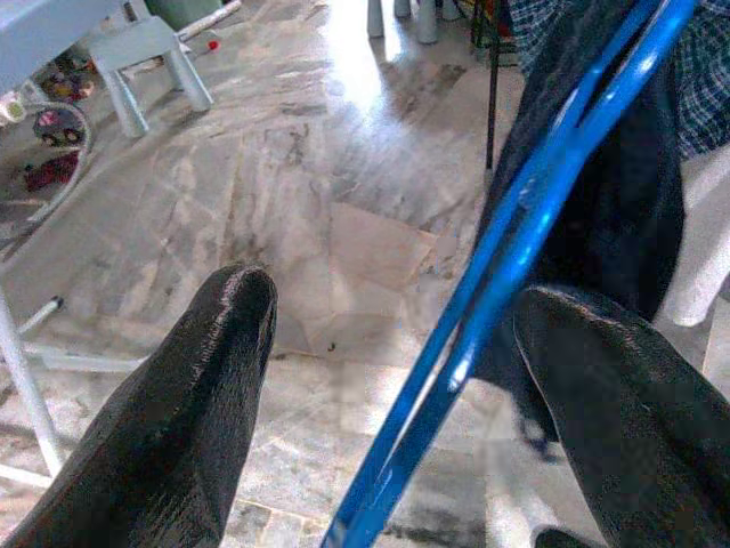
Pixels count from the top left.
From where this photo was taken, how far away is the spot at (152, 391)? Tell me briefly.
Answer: Somewhere near 6.1 cm.
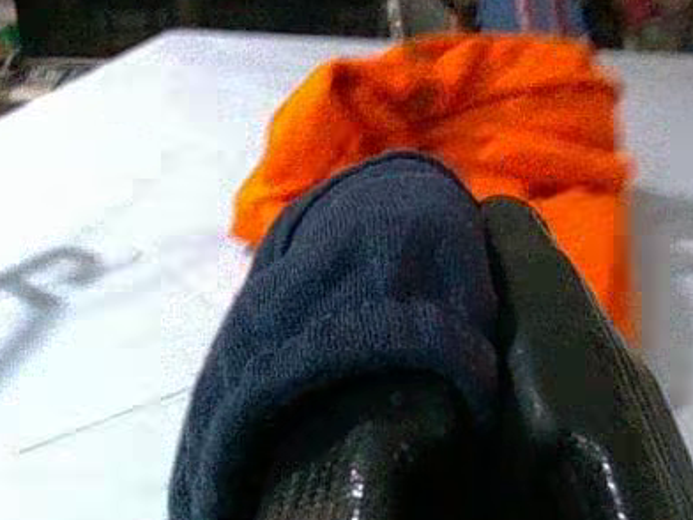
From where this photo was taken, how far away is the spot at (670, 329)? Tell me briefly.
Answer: Somewhere near 30.6 cm.
